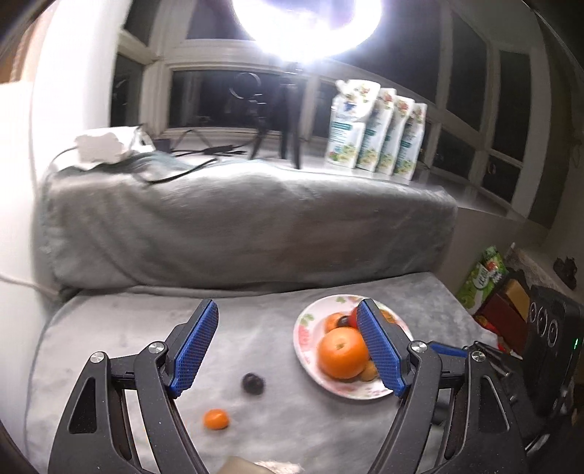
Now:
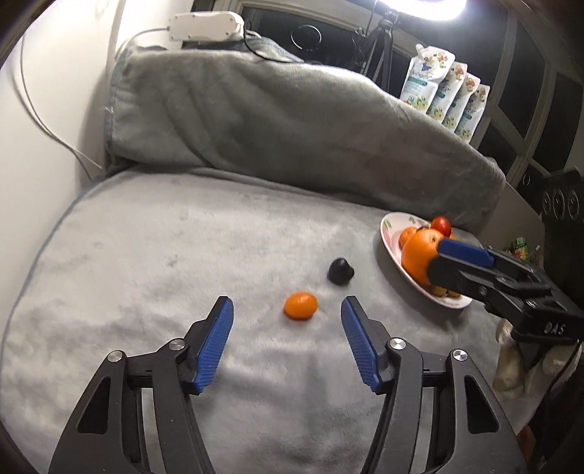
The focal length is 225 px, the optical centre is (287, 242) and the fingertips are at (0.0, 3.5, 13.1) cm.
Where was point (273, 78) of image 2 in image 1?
[161, 202]
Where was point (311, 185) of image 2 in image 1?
[234, 285]
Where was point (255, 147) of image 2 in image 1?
[171, 264]
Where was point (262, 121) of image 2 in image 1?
[166, 244]
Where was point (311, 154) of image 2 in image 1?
[221, 263]
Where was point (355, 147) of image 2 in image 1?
[261, 248]
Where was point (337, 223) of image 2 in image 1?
[256, 327]
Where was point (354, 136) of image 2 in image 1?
[257, 237]
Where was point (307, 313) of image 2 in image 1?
[221, 425]
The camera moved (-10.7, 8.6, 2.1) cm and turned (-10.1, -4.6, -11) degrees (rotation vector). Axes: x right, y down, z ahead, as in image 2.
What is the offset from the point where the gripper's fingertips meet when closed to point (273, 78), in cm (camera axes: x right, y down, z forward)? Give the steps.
Match in image 1: (161, 202)
Lens distortion: too large to triangulate
Depth ≈ 23.1 cm
Right of the camera ≈ -1.9 cm
Down from the camera ≈ -21.0 cm
From the fingertips = (right, down, depth) - fingertips = (-1.9, -21.0, 23.1) - (0.0, 3.5, 13.1) = (-1.9, -24.5, 10.0) cm
Would the fingertips close on that exact spot? no
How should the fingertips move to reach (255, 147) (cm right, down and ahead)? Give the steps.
Match in image 1: (171, 264)
Lens distortion: too large to triangulate
Depth ≈ 30.5 cm
Right of the camera ≈ -4.7 cm
Down from the camera ≈ -13.9 cm
From the fingertips = (right, down, depth) - fingertips = (-4.7, -13.9, 30.5) - (0.0, 3.5, 13.1) = (-4.7, -17.4, 17.4) cm
Would the fingertips close on that exact spot? no
